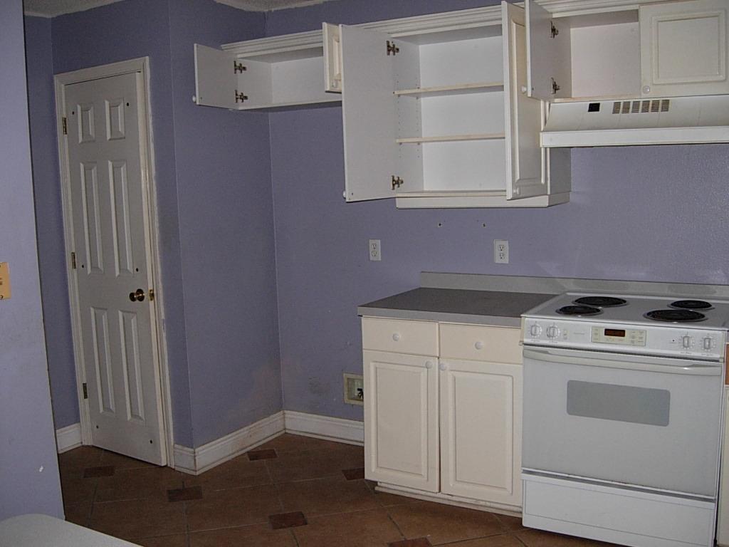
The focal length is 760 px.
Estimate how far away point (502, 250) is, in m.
3.748
